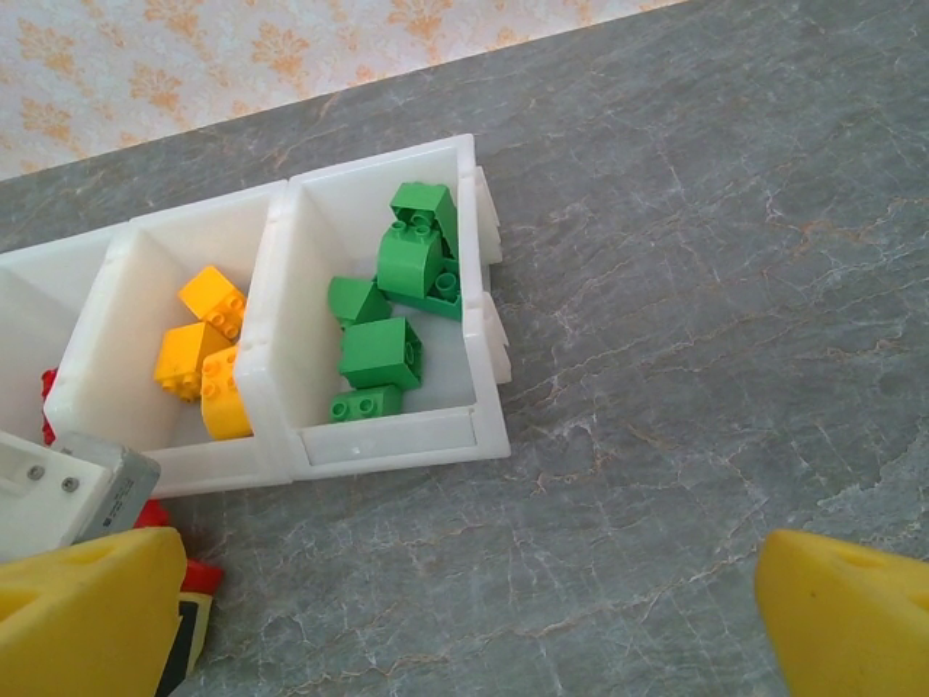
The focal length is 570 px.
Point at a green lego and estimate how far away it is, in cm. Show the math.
Location: (382, 352)
Edge pixels: (380, 320), (380, 385)
Span in pixels = 385 - 320 = 65 px
True span ≈ 3.8 cm
Distance = focal length * true span / span in pixels = 570 * 3.8 / 65 = 33.3 cm
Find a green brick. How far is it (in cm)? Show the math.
Location: (356, 301)
Edge pixels: (328, 304), (381, 292)
Span in pixels = sqrt((381 - 328)^2 + (304 - 292)^2) = 54 px
True span ≈ 3.3 cm
Distance = focal length * true span / span in pixels = 570 * 3.3 / 54 = 34.8 cm
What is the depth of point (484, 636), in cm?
26.5
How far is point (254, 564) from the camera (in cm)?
31.6
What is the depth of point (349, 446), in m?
0.287
